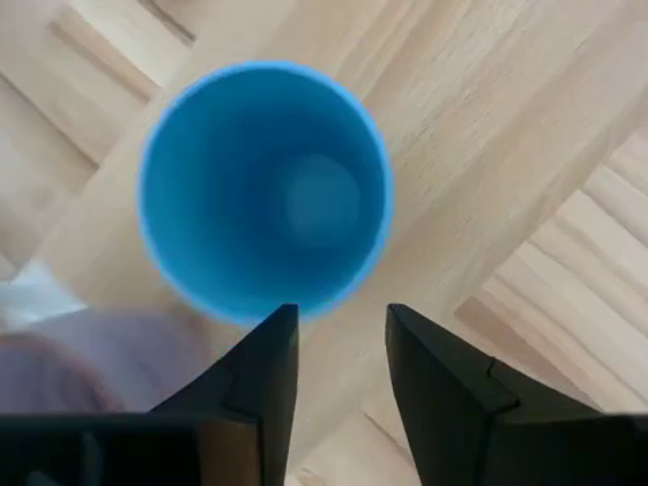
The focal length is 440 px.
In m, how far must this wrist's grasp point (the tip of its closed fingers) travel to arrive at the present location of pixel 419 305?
0.127

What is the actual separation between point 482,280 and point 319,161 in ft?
0.337

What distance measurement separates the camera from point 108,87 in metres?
0.389

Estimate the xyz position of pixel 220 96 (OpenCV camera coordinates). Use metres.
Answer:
(-0.032, -0.046, 0.136)

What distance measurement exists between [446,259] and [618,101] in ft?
0.354

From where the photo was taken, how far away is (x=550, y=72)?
21.3 cm

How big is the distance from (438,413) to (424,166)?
16.5 cm

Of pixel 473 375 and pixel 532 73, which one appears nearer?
pixel 473 375

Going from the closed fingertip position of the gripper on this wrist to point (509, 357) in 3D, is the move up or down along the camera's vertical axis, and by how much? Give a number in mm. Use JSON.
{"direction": "down", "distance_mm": 74}

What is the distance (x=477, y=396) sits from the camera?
64 mm

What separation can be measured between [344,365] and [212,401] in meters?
0.183

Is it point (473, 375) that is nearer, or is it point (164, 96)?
point (473, 375)

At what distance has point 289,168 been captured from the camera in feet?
0.746

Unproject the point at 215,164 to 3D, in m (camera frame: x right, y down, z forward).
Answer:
(-0.042, -0.030, 0.167)

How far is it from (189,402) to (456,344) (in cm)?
4.9

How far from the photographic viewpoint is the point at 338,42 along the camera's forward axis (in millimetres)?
225

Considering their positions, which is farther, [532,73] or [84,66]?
[84,66]

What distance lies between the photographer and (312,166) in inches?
8.98

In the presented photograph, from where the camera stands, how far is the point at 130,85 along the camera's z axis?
0.386 metres

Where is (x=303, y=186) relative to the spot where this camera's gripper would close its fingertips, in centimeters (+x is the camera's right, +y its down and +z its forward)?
(-1.8, -4.9, 12.0)

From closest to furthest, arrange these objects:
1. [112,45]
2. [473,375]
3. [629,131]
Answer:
1. [473,375]
2. [629,131]
3. [112,45]

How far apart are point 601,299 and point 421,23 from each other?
26.5 centimetres

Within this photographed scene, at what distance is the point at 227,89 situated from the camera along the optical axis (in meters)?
0.133

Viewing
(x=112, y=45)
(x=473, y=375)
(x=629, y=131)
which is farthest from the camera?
(x=112, y=45)

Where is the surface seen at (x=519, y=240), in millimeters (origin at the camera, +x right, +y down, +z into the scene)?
(97, -1, 221)

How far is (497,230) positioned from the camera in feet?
0.727

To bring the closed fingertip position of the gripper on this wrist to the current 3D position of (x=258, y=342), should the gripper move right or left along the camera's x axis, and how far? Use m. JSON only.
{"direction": "left", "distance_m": 0.019}
